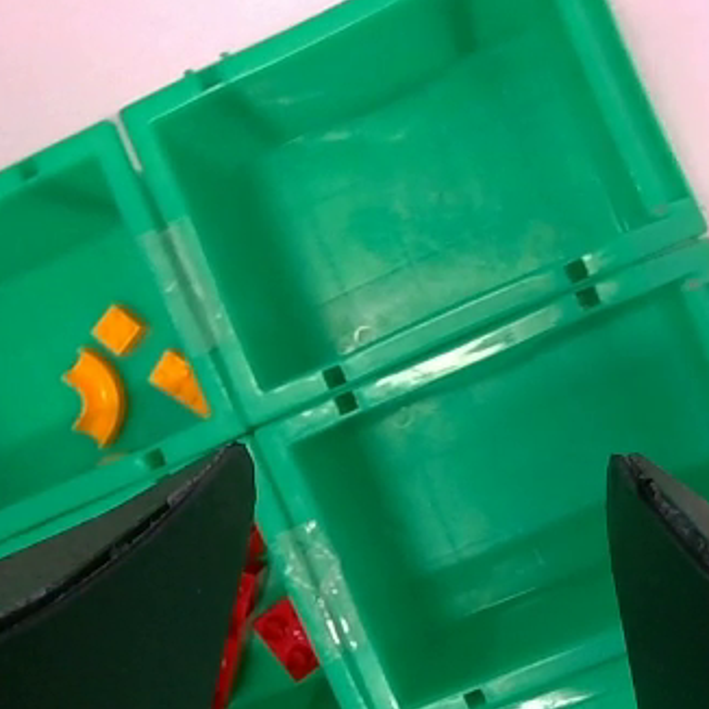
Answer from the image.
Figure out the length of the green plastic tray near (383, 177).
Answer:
18.0 centimeters
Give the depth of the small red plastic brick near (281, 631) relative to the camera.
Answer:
35.8 centimeters
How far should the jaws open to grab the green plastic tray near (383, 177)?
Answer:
11.8 centimeters
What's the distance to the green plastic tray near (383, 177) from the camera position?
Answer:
36.4 centimeters
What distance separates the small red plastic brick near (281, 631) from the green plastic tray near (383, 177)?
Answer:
19.7 centimeters
